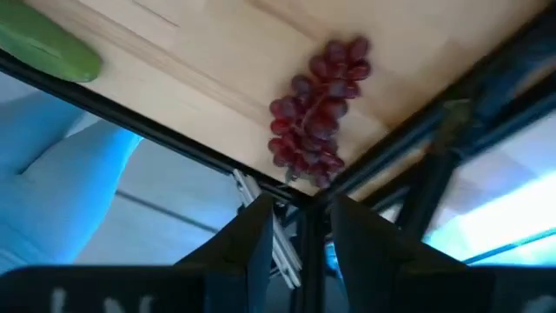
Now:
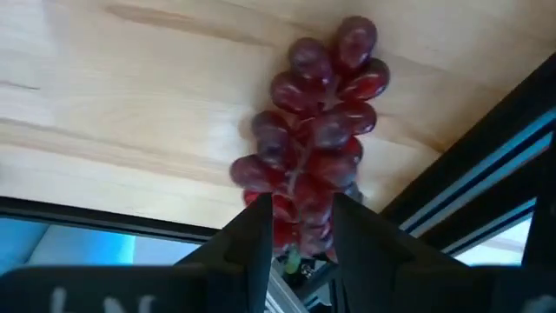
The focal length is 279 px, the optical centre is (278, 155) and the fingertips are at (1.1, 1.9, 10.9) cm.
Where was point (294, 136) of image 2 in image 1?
[315, 90]
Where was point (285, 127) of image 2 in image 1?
[312, 84]
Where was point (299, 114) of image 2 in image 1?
[322, 78]
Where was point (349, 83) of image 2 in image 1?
[350, 69]
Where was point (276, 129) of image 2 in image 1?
[307, 84]
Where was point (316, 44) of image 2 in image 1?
[339, 43]
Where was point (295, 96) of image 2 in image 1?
[324, 69]
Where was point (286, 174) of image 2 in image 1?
[305, 109]
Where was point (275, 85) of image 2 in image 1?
[314, 61]
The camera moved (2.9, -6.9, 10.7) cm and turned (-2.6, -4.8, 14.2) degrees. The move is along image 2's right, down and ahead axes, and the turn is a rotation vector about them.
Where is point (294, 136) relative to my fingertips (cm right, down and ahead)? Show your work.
In image 1: (315, 90)
Lens distortion: small
Without the rotation = (315, 90) rotated by (2.6, 4.8, -14.2) degrees = (320, 65)
Parallax in y = 65 - 136 = -71 px
Pixels from centre = 65 - 155 = -90 px
Depth = (focal length * move down - pixels from centre * move ahead) / parallax = (279 * (-6.9) - (-90) * 10.7) / (-71) = (-1925.1 - (-963)) / (-71) = -962.1 / (-71) = 13.6 cm
Right of the camera = (x - centre x) * depth / focal length = (294 - 278) * 13.6 / 279 = 0.8 cm
Down from the camera = (y - centre y) * depth / focal length = (136 - 155) * 13.6 / 279 = -0.9 cm
From the fingertips = (right, down, depth) - fingertips = (0.8, -0.9, 13.6) - (1.1, 1.9, 10.9) = (-0.3, -2.8, 2.7) cm
Is that point where the fingertips would close? no
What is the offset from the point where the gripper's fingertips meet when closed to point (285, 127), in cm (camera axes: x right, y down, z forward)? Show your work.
In image 1: (312, 84)
Lens distortion: small
Without the rotation = (312, 84) rotated by (2.6, 4.8, -14.2) degrees = (316, 60)
Parallax in y = 60 - 127 = -67 px
Pixels from centre = 60 - 155 = -95 px
Depth = (focal length * move down - pixels from centre * move ahead) / parallax = (279 * (-6.9) - (-95) * 10.7) / (-67) = (-1925.1 - (-1016.5)) / (-67) = -908.6 / (-67) = 13.6 cm
Right of the camera = (x - centre x) * depth / focal length = (285 - 278) * 13.6 / 279 = 0.3 cm
Down from the camera = (y - centre y) * depth / focal length = (127 - 155) * 13.6 / 279 = -1.4 cm
From the fingertips = (right, down, depth) - fingertips = (0.3, -1.4, 13.6) - (1.1, 1.9, 10.9) = (-0.8, -3.3, 2.7) cm
Is that point where the fingertips would close? no
